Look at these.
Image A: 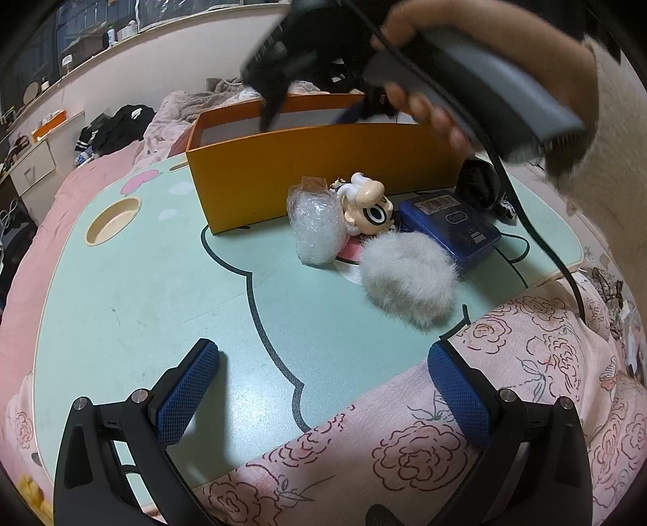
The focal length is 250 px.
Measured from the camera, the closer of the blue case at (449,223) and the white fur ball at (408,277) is the white fur ball.
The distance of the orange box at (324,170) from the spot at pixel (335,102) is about 12 cm.
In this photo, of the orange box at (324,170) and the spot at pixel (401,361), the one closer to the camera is the spot at pixel (401,361).
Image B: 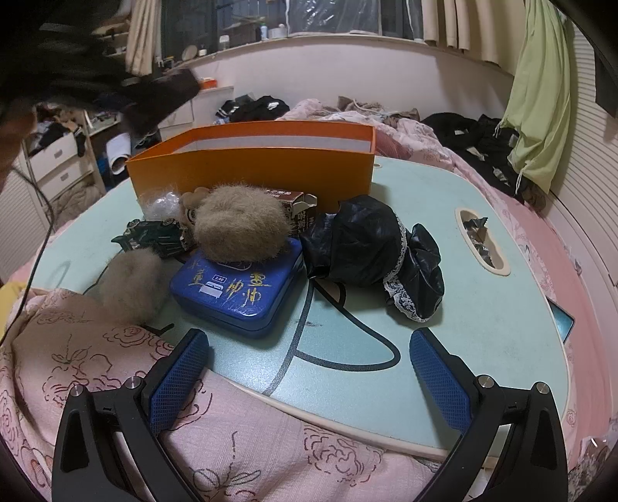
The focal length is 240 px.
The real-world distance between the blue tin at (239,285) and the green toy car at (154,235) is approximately 9 cm.
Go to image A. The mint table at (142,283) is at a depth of 14 cm.
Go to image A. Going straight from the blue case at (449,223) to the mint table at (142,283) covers 22 cm.
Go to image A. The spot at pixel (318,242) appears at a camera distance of 15 cm.
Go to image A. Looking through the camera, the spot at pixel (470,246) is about 15 cm away.
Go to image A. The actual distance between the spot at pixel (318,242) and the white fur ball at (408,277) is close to 6 cm.
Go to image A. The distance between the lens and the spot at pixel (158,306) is 13 cm.
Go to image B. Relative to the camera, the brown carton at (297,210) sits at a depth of 16 cm.
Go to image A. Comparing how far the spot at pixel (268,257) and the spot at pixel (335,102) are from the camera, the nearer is the spot at pixel (268,257).
